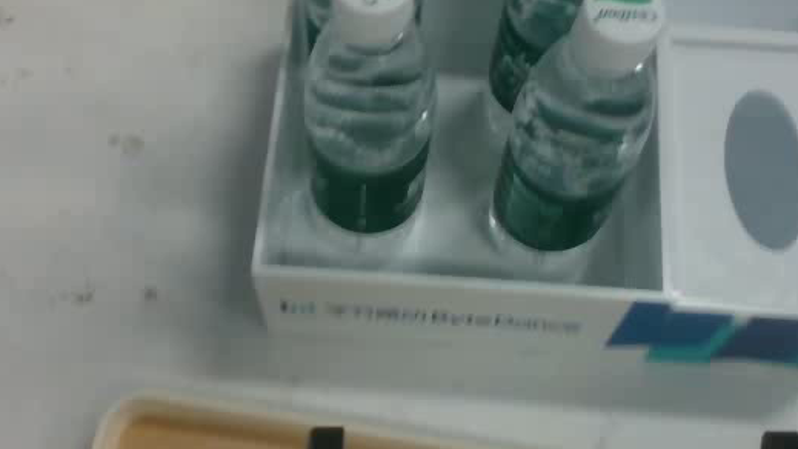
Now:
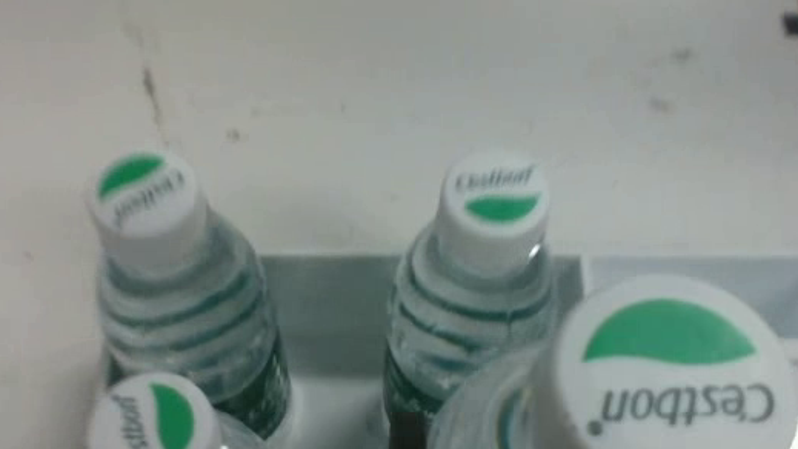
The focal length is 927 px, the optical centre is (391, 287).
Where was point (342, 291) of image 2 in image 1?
out of view
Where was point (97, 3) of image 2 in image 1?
out of view
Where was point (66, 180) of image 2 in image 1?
out of view
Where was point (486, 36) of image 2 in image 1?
out of view
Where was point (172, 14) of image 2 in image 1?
out of view
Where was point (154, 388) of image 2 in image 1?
out of view
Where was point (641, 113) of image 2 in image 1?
out of view
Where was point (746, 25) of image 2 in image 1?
out of view
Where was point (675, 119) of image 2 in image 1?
out of view
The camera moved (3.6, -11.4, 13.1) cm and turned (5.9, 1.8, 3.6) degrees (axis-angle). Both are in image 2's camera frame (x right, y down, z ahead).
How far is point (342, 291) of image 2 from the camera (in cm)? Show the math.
In image 1: out of view, so can't triangulate
Depth: about 40.4 cm
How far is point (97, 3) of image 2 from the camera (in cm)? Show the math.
In image 1: out of view, so can't triangulate
Depth: about 55.5 cm
